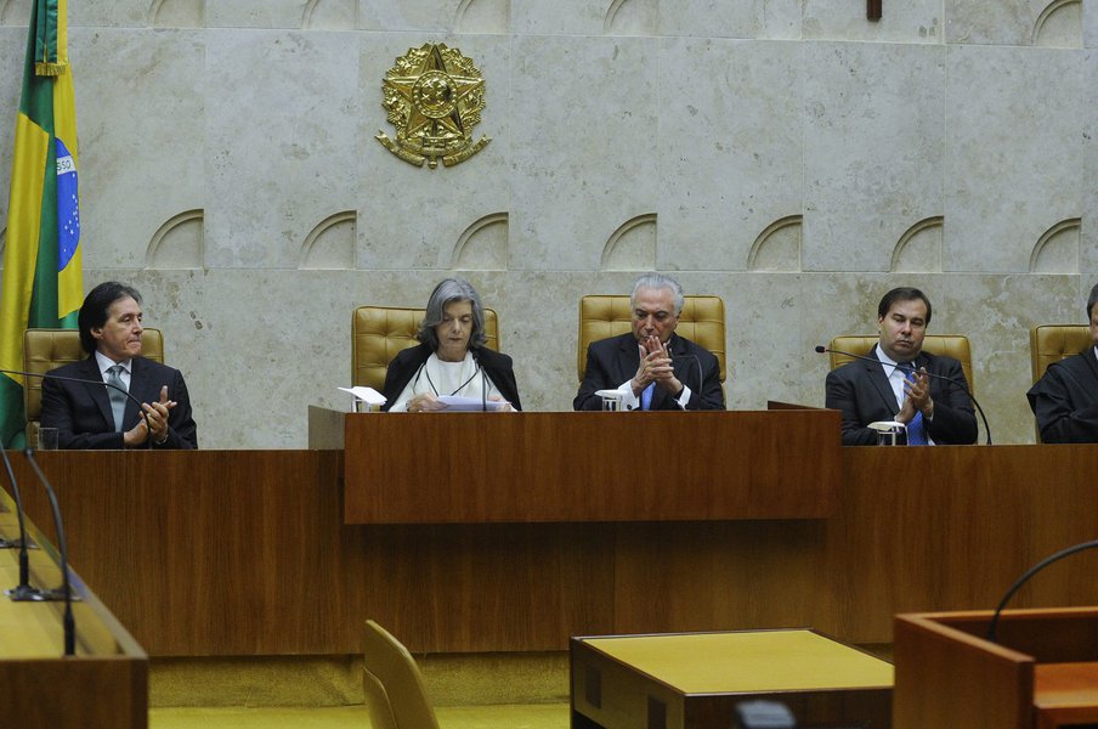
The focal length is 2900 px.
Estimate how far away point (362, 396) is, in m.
8.55
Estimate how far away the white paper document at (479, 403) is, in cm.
844.5
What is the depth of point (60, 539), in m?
3.13
